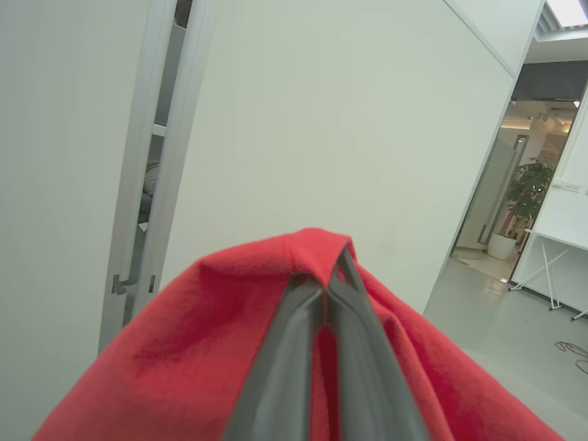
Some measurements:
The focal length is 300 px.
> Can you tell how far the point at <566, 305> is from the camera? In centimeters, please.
About 280 centimeters
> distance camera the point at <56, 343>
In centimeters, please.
About 51 centimeters
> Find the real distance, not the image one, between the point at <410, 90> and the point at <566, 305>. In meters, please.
About 3.45 meters
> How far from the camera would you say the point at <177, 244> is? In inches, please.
About 22 inches
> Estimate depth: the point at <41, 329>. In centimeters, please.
About 50 centimeters
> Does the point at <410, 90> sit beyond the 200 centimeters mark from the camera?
No
